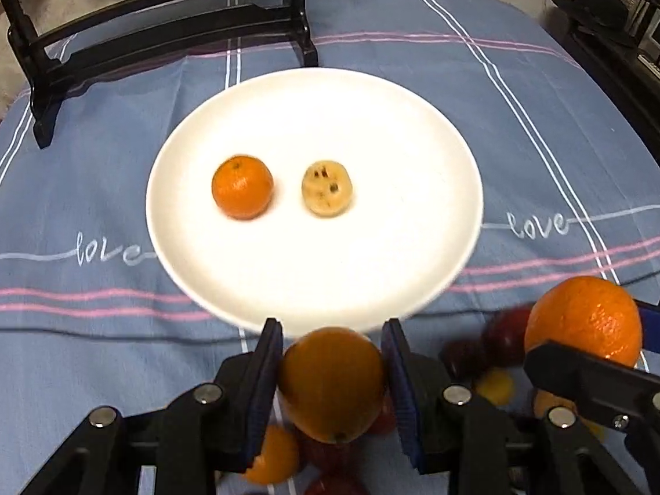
If an ultrasonic sensor beside the lens pinged both, which echo would return first: the smooth yellow-orange round fruit at <333, 382> or the small mandarin at <242, 185>?
[a] the small mandarin
[b] the smooth yellow-orange round fruit
[b]
First claim: the small mandarin at <242, 185> is not nearer the camera than the smooth yellow-orange round fruit at <333, 382>. Second claim: the smooth yellow-orange round fruit at <333, 382> is not nearer the camera than the small mandarin at <242, 185>. Which is accurate, the first claim or the second claim?
[a] the first claim
[b] the second claim
[a]
